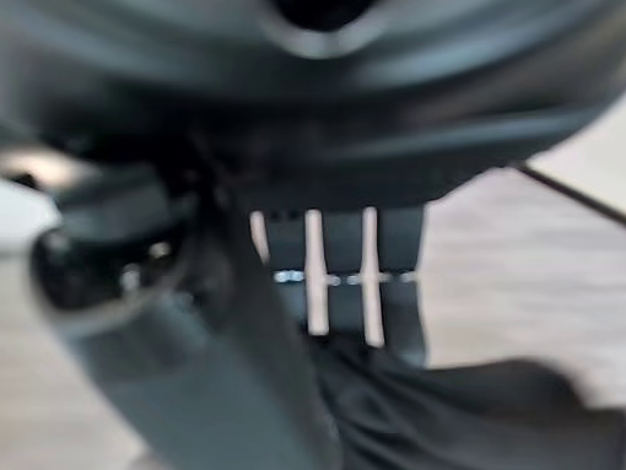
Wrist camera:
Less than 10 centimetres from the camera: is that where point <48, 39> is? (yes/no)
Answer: Yes.
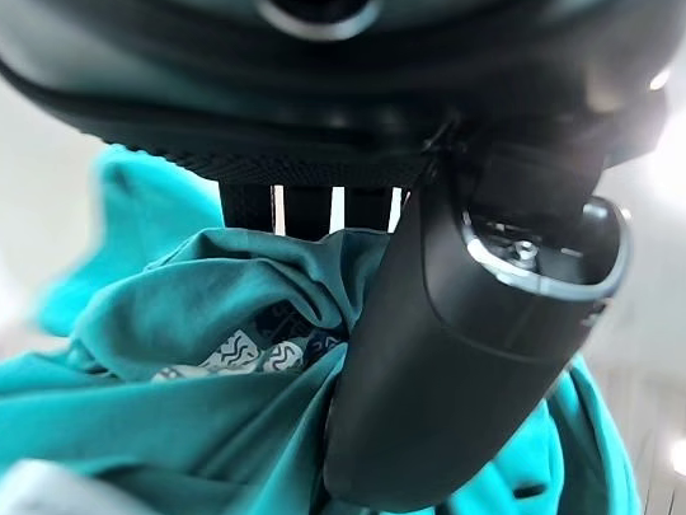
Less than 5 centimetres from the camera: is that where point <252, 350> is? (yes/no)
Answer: No.
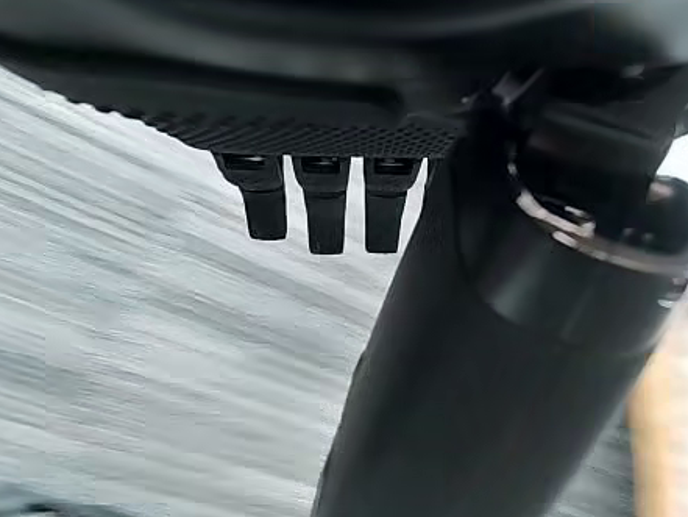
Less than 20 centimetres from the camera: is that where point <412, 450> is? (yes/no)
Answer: Yes.
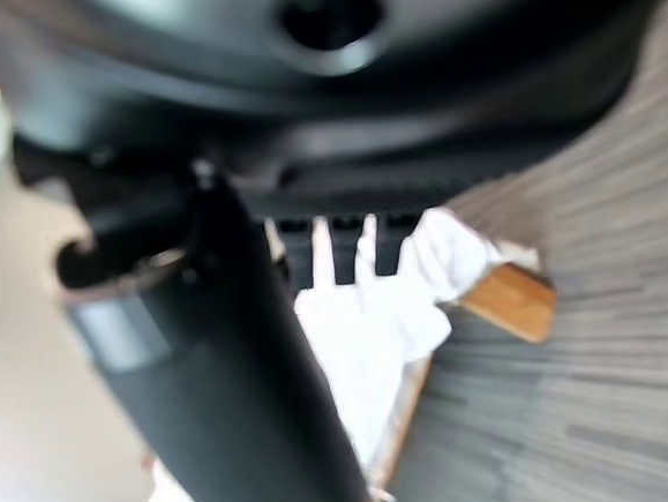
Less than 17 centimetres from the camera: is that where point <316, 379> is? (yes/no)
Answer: Yes.
